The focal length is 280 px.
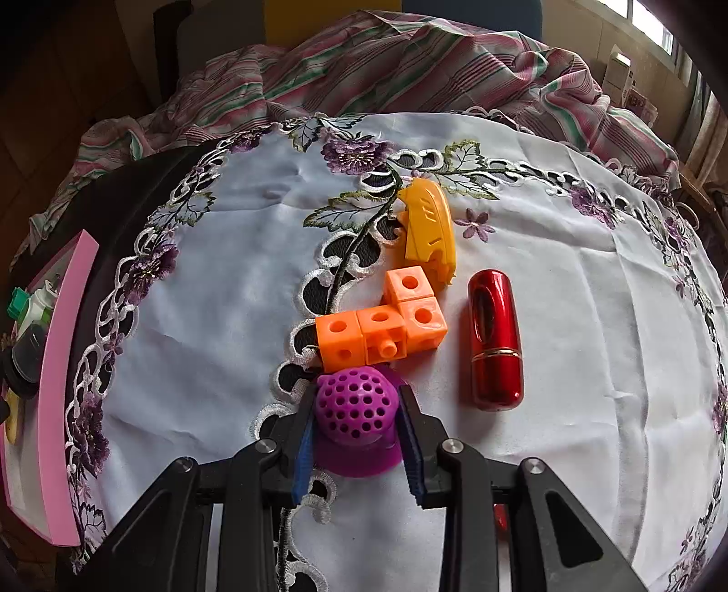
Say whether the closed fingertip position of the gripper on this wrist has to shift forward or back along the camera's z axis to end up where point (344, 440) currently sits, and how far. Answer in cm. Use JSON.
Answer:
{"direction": "back", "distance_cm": 3.0}

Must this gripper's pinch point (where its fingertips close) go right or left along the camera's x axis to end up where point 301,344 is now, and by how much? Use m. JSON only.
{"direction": "left", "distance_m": 0.031}

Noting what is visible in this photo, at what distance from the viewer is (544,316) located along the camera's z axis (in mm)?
143

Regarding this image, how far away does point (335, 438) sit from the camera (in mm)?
101

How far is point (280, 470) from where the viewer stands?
7.1cm

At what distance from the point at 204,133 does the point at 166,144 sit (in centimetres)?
16.5

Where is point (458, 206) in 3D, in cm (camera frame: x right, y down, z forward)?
(7.3, -8.1, 18.1)

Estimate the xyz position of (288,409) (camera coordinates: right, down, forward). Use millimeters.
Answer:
(-34, 45, 129)

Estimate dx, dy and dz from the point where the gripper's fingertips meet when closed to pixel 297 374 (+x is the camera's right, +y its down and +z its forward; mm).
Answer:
(-32, -8, 8)

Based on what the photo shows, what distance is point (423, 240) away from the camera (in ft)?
0.476

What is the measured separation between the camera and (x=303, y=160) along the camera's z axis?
0.711 feet

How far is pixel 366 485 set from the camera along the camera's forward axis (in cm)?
11.1

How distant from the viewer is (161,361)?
0.462ft

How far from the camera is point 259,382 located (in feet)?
0.445

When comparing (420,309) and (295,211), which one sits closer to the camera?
(420,309)

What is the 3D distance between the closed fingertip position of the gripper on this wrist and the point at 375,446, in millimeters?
27

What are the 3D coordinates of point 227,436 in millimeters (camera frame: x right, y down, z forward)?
(-66, 60, 122)

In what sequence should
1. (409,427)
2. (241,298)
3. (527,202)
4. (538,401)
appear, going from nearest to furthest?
1. (409,427)
2. (538,401)
3. (241,298)
4. (527,202)

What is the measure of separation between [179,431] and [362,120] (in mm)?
314

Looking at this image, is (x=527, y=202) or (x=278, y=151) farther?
(x=278, y=151)

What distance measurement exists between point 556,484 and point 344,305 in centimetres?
13.0

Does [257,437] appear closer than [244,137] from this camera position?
Yes

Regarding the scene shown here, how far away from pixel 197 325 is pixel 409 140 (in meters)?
0.238

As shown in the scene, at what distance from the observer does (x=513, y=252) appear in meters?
0.164

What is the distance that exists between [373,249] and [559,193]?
19.0 cm

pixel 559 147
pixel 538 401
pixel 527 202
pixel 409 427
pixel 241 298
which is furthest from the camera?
pixel 559 147

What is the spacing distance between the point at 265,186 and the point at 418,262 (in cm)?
14.7
